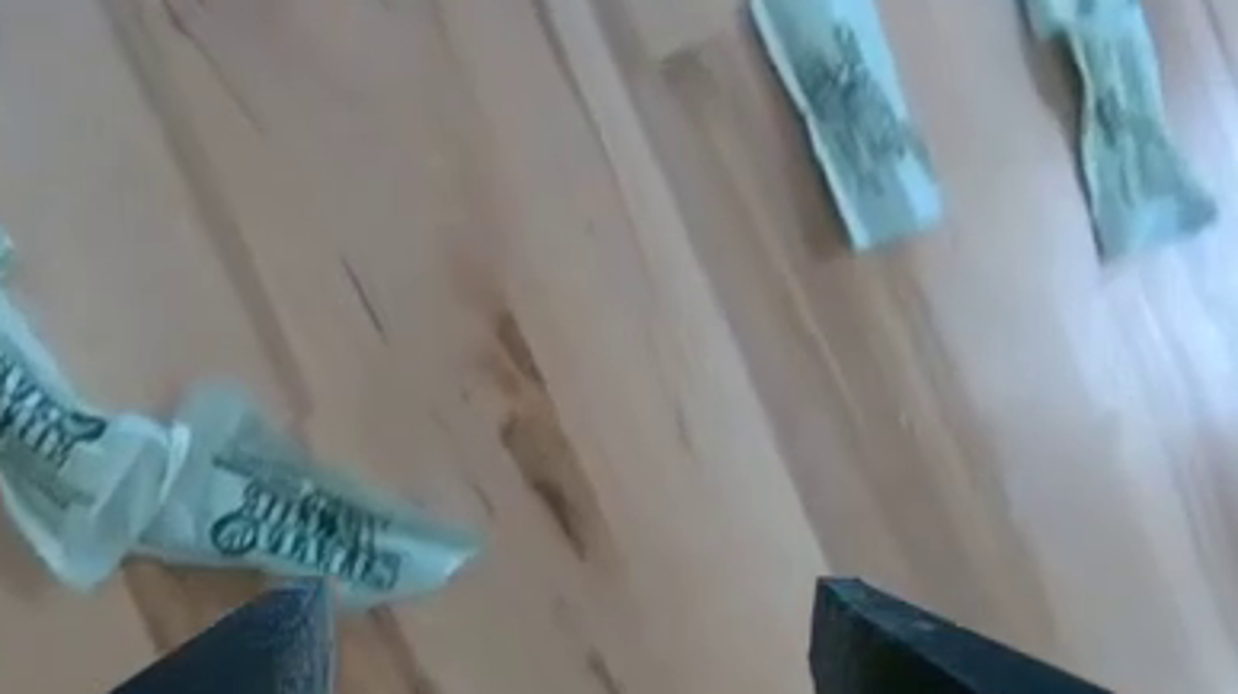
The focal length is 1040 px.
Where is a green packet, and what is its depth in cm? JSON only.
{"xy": [196, 487], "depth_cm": 18.5}
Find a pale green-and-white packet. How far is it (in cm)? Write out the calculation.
Position in the image: (1150, 199)
Endpoints: (1083, 20), (1164, 242)
Size in the image = sqrt((1164 - 1083)^2 + (242 - 20)^2) = 236 px
Real size: about 6.0 cm
Depth = focal length * real size / size in the image = 1040 * 6.0 / 236 = 26.4 cm
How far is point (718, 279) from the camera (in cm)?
22.3
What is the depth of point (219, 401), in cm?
18.8
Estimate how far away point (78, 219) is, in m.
0.184
